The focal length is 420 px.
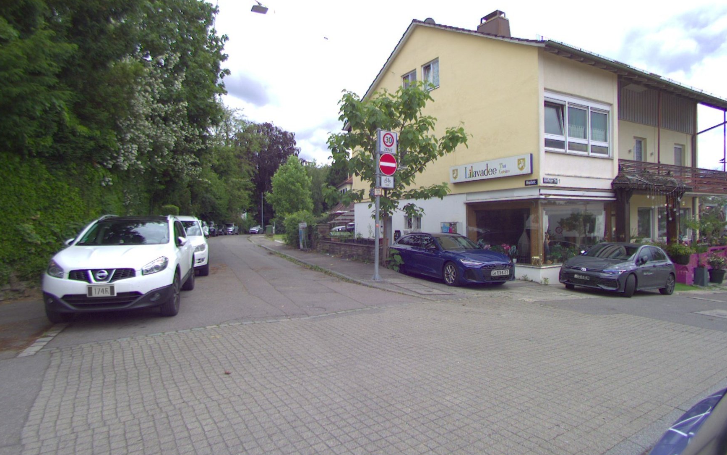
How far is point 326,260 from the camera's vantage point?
15462 mm

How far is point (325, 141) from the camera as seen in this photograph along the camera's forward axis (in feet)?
48.7

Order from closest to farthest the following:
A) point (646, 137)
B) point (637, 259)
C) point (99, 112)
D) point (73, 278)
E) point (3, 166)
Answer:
point (73, 278) < point (3, 166) < point (99, 112) < point (637, 259) < point (646, 137)

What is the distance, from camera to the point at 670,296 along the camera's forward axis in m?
11.7

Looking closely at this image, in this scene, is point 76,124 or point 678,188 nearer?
point 76,124

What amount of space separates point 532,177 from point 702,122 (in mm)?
15244

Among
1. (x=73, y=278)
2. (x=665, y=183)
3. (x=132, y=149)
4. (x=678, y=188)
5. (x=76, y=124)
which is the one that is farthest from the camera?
(x=678, y=188)

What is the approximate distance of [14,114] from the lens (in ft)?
25.1

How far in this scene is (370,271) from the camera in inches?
493

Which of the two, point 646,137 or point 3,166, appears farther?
point 646,137

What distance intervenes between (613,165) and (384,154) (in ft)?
30.2

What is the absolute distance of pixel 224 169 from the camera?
5533 centimetres

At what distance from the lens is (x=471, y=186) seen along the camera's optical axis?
1547 centimetres

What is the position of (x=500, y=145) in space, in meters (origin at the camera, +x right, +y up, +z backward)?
(4.62, 2.67, -14.26)

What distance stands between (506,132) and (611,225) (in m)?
7.34

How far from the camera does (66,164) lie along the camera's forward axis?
8.71 m

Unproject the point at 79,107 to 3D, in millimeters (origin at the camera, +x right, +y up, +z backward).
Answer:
(-6504, 2635, -9273)

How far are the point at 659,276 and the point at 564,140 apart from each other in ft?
15.5

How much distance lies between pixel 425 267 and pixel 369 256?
2610mm

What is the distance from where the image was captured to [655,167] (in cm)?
1676

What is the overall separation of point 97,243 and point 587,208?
14597mm

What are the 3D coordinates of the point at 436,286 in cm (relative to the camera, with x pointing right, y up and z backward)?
(187, -145, -1076)

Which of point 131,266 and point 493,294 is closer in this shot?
point 131,266
